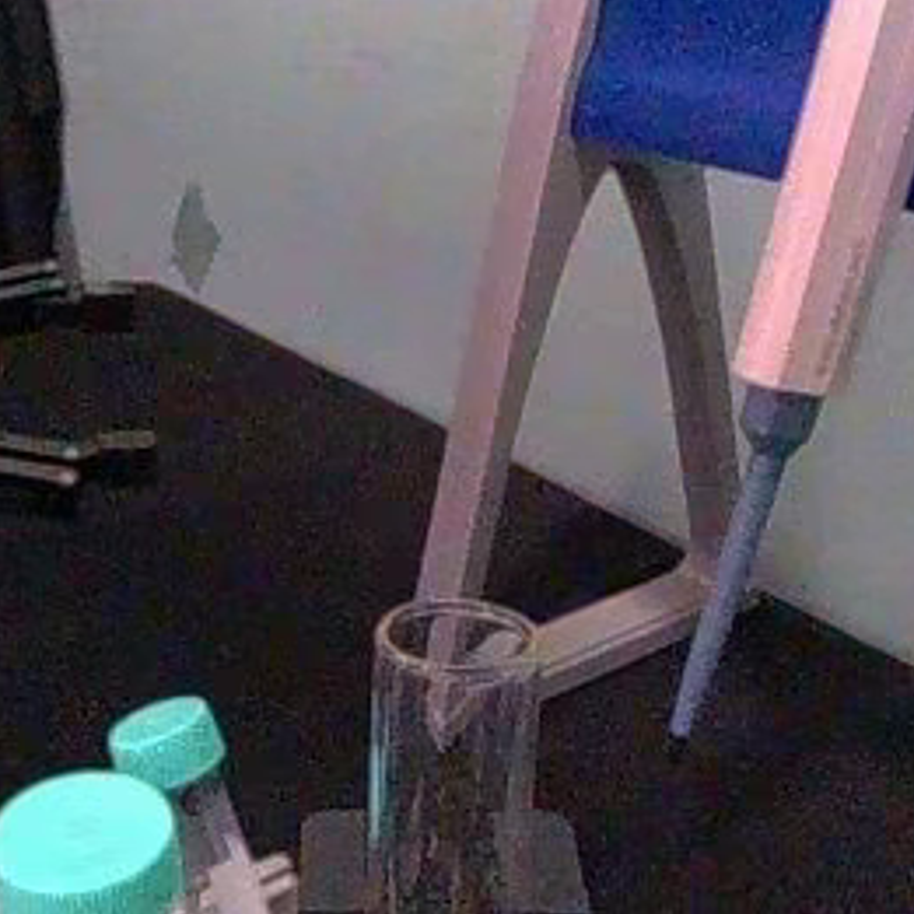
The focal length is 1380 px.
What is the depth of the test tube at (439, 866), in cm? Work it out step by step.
Real size ≈ 1.5 cm
Edge pixels: (370, 864), (520, 869)
Apparent size = √((520 − 370)² + (869 − 864)²) = 150 px
Distance = focal length × real size / apparent size = 1380 × 1.5 / 150 = 13.8 cm
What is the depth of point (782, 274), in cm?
32.2
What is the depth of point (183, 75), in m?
0.886
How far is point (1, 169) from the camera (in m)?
1.053
